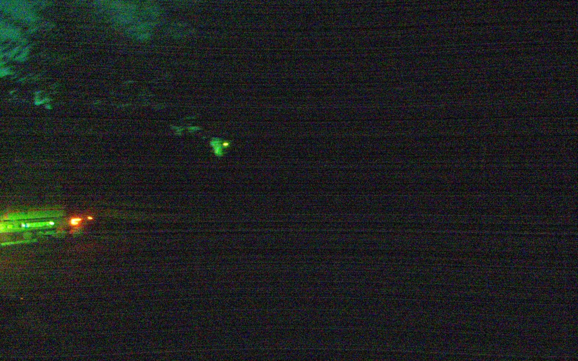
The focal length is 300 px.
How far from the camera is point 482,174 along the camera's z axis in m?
7.83

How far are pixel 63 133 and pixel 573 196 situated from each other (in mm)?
13222

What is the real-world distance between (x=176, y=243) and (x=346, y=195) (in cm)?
584

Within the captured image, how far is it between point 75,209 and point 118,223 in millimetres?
3816

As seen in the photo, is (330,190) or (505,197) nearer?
(505,197)

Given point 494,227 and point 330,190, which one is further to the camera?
point 330,190

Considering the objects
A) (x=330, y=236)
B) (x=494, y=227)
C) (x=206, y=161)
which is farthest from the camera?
(x=206, y=161)

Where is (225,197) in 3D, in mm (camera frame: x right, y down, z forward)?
(-2967, 518, 13707)

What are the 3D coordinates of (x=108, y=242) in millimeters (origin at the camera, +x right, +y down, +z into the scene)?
(-5060, 1506, 8274)

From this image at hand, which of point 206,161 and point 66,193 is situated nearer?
point 66,193

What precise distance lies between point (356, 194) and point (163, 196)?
36.4 ft

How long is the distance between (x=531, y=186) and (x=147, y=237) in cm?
1103

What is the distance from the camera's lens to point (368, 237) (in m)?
5.82

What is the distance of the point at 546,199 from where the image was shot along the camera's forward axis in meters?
8.06

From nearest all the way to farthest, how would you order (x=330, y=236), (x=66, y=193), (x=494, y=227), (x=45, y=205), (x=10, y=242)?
(x=494, y=227), (x=330, y=236), (x=10, y=242), (x=45, y=205), (x=66, y=193)

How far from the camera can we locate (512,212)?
24.3 feet

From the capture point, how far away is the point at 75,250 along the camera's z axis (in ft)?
23.7

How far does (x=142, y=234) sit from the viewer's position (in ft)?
30.7

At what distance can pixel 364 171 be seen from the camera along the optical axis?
33.5ft

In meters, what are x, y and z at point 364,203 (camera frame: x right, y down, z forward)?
(2.57, 0.58, 10.13)

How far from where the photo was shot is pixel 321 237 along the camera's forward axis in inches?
250

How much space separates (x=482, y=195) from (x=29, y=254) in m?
11.3

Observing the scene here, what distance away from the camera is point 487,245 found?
488cm
